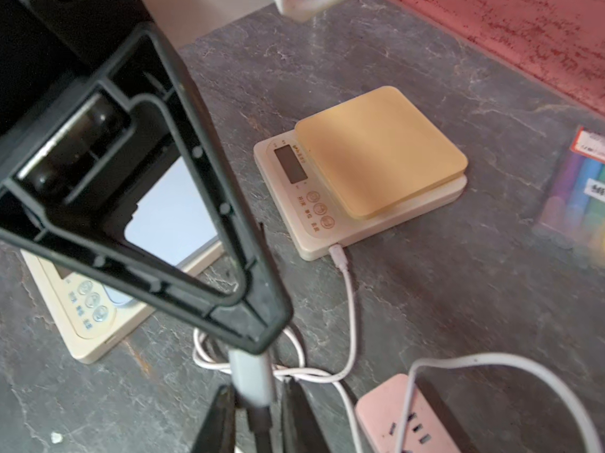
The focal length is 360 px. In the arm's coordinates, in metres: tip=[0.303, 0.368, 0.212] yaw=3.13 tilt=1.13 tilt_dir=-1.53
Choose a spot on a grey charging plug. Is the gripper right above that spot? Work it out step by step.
Grey charging plug: pixel (250, 374)
Where the gripper would land: (255, 407)
Error right in the image ≈ 0.000 m
Error up in the image ≈ 0.006 m
Image right, in the arm's axes = (cos(yaw), sin(yaw)) = (cos(3.13), sin(3.13)) = (-1.000, 0.012)
Image up, in the arm's axes = (-sin(yaw), cos(yaw)) = (-0.012, -1.000)
Move = error right × image right + error up × image up = 0.000 × (-1.000, 0.012) + 0.006 × (-0.012, -1.000) = (0.000, -0.006) m
New position = tip + move = (0.303, 0.368) + (0.000, -0.006) = (0.303, 0.362) m
Distance to move = √(0.000² + (-0.006)²) = 0.006 m
Lined up (within 0.02 m)? 0.006 < 0.02, so yes
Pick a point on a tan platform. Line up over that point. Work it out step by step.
Tan platform: pixel (379, 150)
Where the gripper would land: (255, 407)
Error right in the image ≈ 0.105 m
Error up in the image ≈ 0.234 m
Image right, in the arm's axes = (cos(yaw), sin(yaw)) = (cos(3.13), sin(3.13)) = (-1.000, 0.012)
Image up, in the arm's axes = (-sin(yaw), cos(yaw)) = (-0.012, -1.000)
Move = error right × image right + error up × image up = 0.105 × (-1.000, 0.012) + 0.234 × (-0.012, -1.000) = (-0.108, -0.233) m
New position = tip + move = (0.303, 0.368) + (-0.108, -0.233) = (0.195, 0.135) m
Distance to move = √((-0.108)² + (-0.233)²) = 0.257 m
Lined up to begin with (within 0.02 m)? 0.257 ≥ 0.02, so no
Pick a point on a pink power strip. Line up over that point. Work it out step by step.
Pink power strip: pixel (413, 433)
Where the gripper would land: (255, 407)
Error right in the image ≈ 0.085 m
Error up in the image ≈ 0.016 m (as if seen from straight overhead; perspective puts the point's pixel below the landing spot)
Image right, in the arm's axes = (cos(yaw), sin(yaw)) = (cos(3.13), sin(3.13)) = (-1.000, 0.012)
Image up, in the arm's axes = (-sin(yaw), cos(yaw)) = (-0.012, -1.000)
Move = error right × image right + error up × image up = 0.085 × (-1.000, 0.012) + 0.016 × (-0.012, -1.000) = (-0.085, -0.015) m
New position = tip + move = (0.303, 0.368) + (-0.085, -0.015) = (0.218, 0.353) m
Distance to move = √((-0.085)² + (-0.015)²) = 0.086 m
Lined up to begin with (within 0.02 m)? 0.086 ≥ 0.02, so no
